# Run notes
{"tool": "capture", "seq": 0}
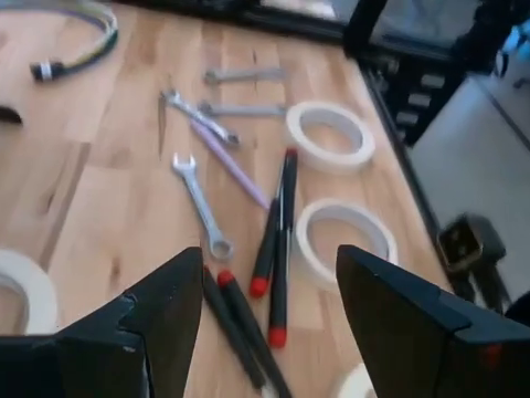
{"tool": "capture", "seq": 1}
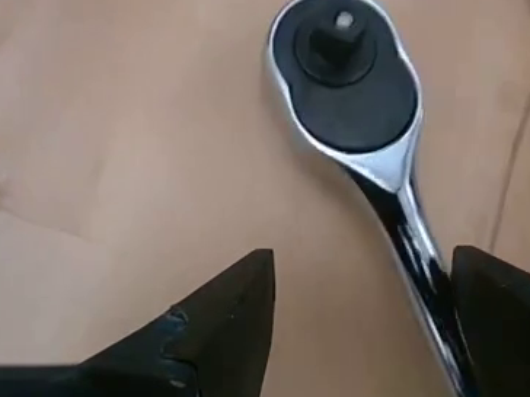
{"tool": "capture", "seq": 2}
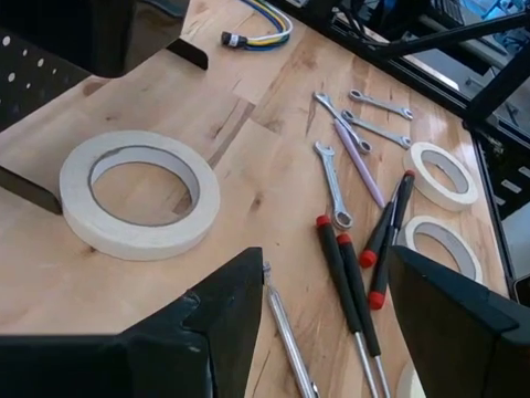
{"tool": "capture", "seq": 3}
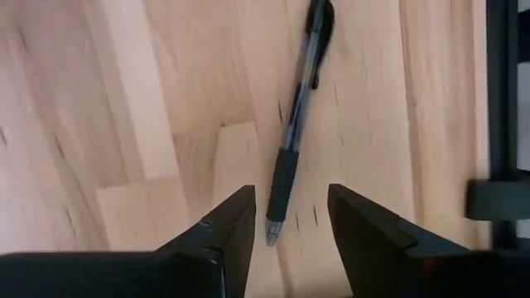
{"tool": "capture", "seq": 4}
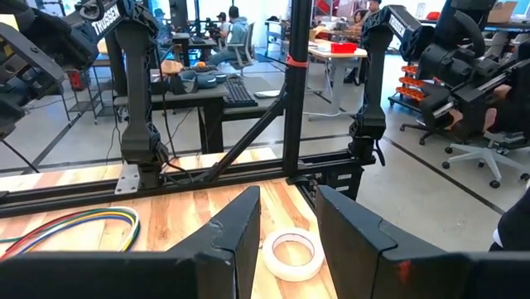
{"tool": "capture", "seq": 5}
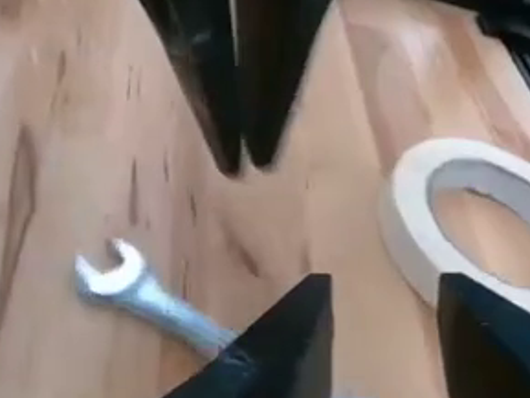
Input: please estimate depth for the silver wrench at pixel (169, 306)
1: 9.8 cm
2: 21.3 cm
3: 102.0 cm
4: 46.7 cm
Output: 2
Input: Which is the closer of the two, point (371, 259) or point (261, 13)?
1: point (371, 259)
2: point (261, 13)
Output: 2
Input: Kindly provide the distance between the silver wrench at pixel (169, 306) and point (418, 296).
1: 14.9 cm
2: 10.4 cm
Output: 2
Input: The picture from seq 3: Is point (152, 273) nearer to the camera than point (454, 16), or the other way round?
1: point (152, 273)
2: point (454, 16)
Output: 1
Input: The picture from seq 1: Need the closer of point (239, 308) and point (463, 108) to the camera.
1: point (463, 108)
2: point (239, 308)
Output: 2
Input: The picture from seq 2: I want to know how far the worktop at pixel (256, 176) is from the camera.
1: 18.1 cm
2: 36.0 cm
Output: 2
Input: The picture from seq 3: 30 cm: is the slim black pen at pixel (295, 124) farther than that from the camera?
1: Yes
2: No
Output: 2
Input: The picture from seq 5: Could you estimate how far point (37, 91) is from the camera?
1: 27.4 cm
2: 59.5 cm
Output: 1
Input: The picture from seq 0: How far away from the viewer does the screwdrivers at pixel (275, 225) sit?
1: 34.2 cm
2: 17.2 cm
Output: 1
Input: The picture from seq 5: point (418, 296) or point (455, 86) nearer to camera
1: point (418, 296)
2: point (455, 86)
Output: 1
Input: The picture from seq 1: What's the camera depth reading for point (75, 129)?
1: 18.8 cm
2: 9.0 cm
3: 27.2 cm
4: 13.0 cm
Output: 4
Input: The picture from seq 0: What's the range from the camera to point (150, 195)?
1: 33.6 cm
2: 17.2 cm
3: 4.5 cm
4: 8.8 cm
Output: 1
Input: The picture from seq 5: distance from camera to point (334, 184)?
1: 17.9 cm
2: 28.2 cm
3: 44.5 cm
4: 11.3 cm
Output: 2
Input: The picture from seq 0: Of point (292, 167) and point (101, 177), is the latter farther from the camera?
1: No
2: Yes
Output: 1
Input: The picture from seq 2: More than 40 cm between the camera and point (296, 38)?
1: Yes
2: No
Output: 1
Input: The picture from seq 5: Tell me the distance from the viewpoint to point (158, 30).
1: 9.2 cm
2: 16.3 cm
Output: 2
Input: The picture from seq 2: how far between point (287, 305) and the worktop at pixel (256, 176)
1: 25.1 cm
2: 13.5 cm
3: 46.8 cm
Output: 2
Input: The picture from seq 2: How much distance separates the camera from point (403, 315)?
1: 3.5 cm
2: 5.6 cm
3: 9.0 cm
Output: 3
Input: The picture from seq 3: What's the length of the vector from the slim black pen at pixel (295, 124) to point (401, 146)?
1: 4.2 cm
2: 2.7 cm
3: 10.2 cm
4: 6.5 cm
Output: 4
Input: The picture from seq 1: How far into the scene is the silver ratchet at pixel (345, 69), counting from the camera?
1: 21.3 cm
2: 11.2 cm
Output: 2
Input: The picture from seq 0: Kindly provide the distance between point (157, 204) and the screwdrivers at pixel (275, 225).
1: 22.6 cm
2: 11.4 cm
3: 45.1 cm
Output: 2
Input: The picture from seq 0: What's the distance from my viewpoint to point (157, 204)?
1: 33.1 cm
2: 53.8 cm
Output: 1
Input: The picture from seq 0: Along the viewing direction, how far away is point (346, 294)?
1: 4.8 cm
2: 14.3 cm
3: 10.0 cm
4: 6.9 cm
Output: 3
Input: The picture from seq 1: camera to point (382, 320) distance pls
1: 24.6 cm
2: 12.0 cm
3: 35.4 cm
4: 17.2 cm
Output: 2
